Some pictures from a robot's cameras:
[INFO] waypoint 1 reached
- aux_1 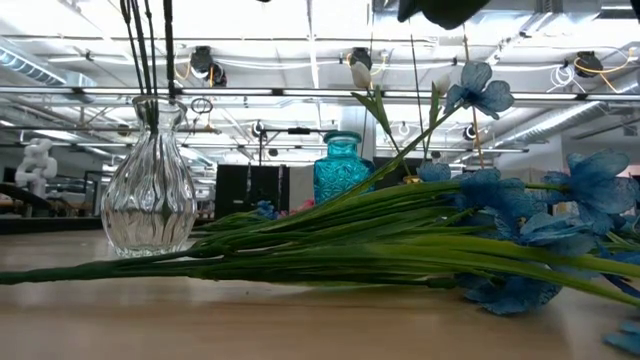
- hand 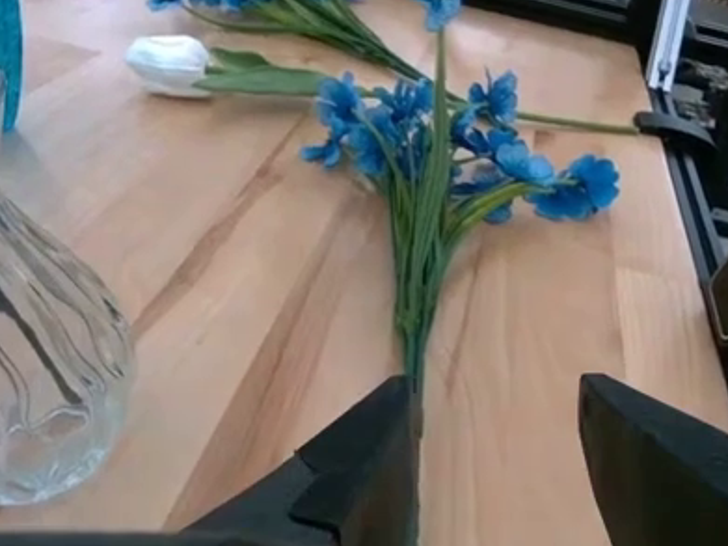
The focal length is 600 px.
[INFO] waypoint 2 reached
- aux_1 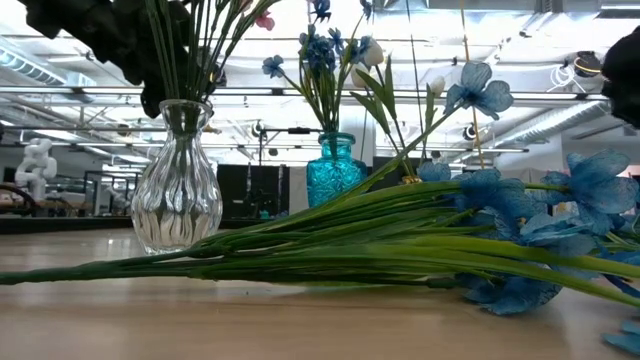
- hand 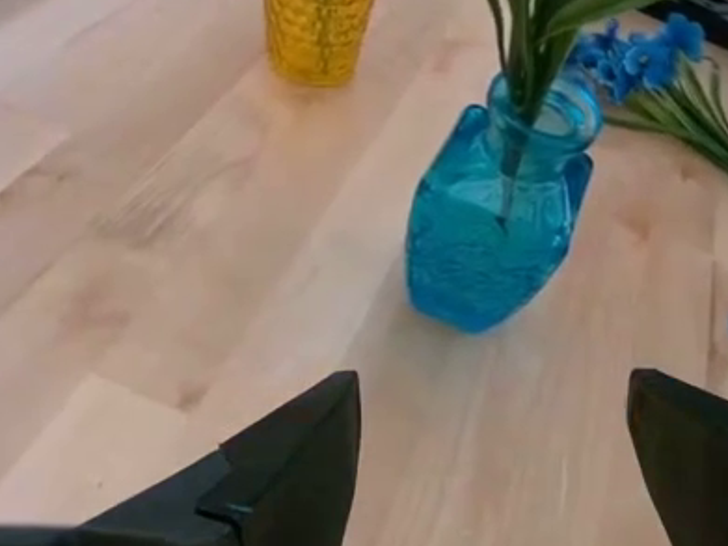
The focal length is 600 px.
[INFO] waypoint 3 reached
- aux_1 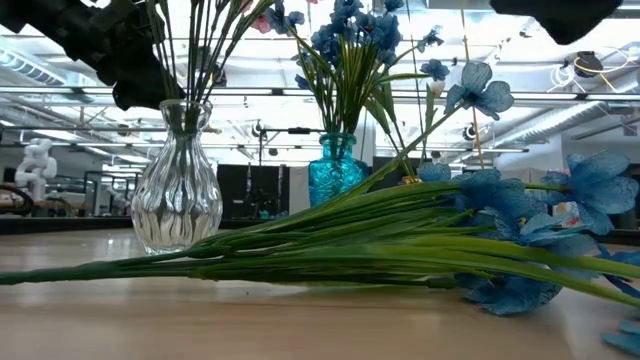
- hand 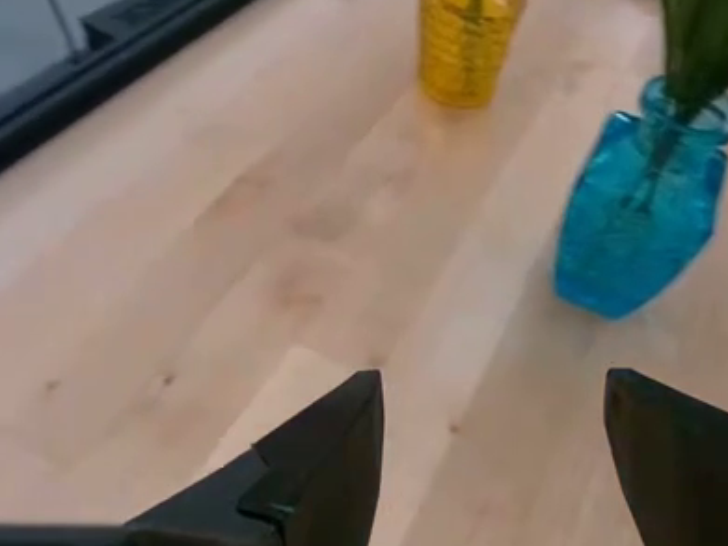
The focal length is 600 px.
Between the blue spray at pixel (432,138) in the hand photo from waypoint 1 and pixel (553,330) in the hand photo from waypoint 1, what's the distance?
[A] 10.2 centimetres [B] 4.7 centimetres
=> A
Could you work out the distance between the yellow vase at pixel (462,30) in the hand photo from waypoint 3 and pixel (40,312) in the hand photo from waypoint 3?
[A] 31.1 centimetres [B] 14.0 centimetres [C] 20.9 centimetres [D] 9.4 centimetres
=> A
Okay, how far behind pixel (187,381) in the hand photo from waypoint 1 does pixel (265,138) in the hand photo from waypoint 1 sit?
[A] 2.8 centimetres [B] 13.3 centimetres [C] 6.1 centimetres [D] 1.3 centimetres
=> B
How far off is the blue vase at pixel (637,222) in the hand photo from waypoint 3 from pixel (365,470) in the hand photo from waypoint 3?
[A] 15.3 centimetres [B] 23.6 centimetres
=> B
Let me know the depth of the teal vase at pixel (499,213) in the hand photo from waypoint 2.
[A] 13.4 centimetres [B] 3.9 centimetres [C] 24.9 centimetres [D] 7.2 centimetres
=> C
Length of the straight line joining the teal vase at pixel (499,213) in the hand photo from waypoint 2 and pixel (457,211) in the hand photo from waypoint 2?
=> 1.8 centimetres
